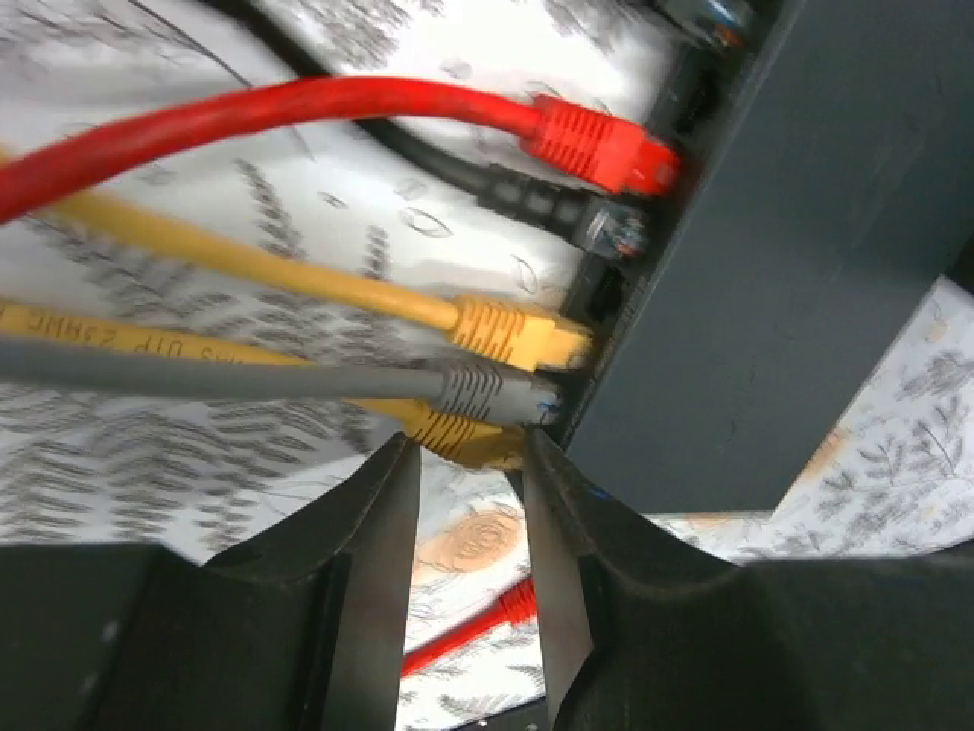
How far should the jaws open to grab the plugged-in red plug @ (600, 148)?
1.3 centimeters
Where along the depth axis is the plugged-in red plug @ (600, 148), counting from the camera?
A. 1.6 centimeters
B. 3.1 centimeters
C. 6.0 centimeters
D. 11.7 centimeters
D
